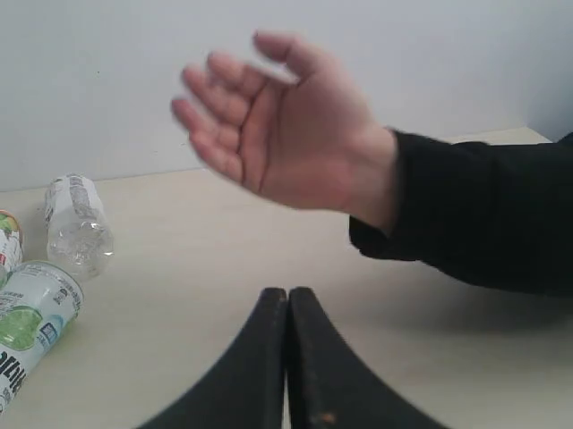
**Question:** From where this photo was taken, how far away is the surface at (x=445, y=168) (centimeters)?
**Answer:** It's about 26.9 centimeters away.

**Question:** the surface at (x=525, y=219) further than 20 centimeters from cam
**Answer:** Yep

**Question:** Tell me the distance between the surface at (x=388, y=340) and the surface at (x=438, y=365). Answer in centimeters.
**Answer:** Roughly 4.1 centimeters.

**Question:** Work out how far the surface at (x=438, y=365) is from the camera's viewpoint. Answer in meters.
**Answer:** Estimated at 0.335 meters.

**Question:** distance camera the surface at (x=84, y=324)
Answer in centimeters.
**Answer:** 40.1 centimeters, roughly.

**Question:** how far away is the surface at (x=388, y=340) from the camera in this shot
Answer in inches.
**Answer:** Approximately 14.1 inches.

